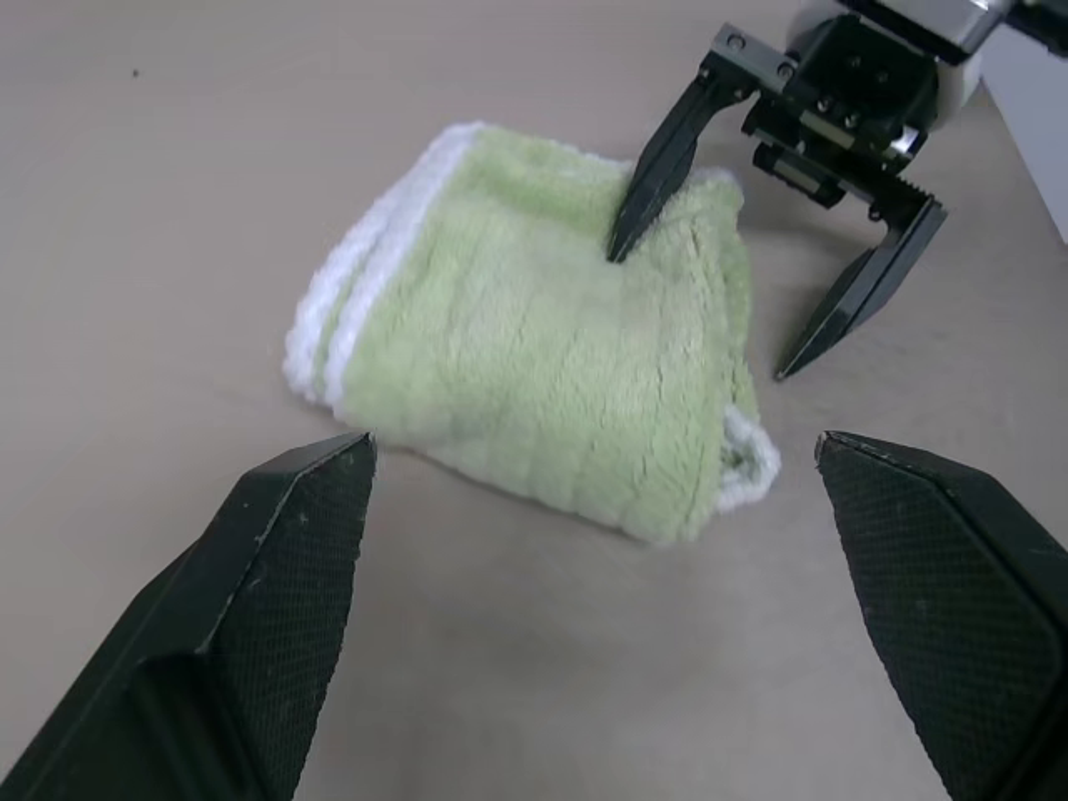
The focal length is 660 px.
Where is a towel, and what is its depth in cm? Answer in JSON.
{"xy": [469, 329], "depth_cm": 18.3}
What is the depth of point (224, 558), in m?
0.063
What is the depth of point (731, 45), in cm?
20.9
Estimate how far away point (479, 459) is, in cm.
18.7
